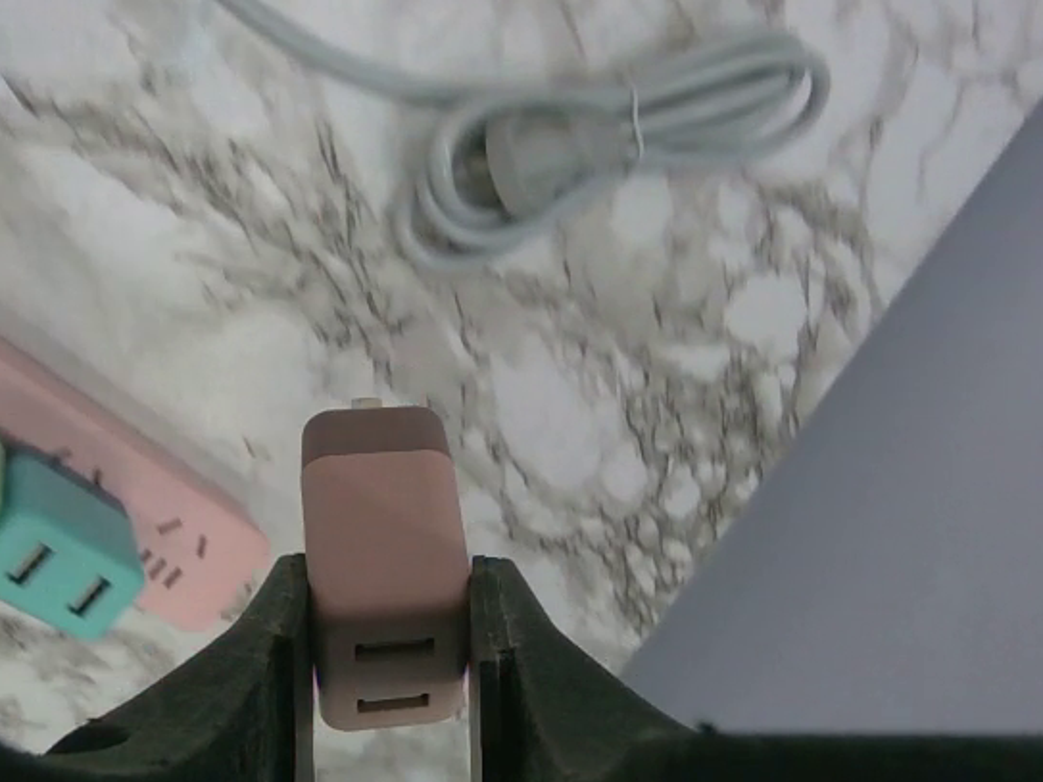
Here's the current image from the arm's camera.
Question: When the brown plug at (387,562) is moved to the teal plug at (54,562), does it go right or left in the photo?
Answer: left

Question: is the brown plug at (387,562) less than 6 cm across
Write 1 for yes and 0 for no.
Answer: 1

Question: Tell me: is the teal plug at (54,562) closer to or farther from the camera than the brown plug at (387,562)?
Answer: farther

